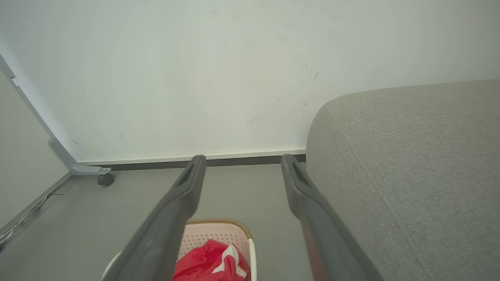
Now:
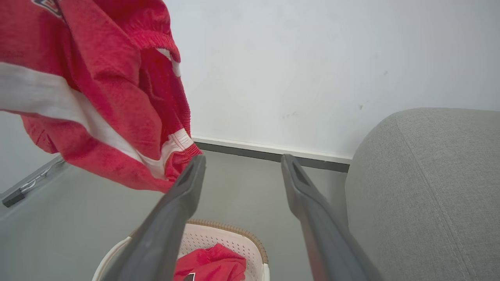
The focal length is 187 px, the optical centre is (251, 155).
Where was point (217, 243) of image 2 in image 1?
[208, 240]
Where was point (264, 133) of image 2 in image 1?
[232, 141]
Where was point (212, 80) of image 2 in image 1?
[177, 103]
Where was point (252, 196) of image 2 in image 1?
[232, 198]
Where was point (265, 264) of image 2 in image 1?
[250, 239]
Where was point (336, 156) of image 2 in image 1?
[296, 149]
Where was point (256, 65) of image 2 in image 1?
[213, 85]
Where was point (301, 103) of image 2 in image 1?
[257, 109]
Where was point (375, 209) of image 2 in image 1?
[322, 174]
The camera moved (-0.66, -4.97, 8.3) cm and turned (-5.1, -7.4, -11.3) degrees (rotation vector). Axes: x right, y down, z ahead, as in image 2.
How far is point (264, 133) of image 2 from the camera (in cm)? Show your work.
Same point in image 1: (232, 141)
Lens distortion: small
With the camera's turn undone = (232, 141) rotated by (5.1, 7.4, 11.3) degrees = (261, 123)
Shift in y = 123 − 133 = -10 px
Pixels from centre = 123 − 155 = -32 px
Depth = (focal length × move down − pixels from centre × move ahead) ÷ shift = (187 × (-4.97) − (-32) × 8.3) ÷ (-10) = (-929.39 − (-265.6)) ÷ (-10) = -663.79 ÷ (-10) = 66.4 cm
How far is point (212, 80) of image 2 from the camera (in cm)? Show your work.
Same point in image 1: (177, 103)
Lens distortion: small
With the camera's turn undone = (177, 103) rotated by (5.1, 7.4, 11.3) degrees = (215, 76)
Shift in y = 76 − 80 = -4 px, too small to triangulate
Depth by eye ≈ 60.2 cm
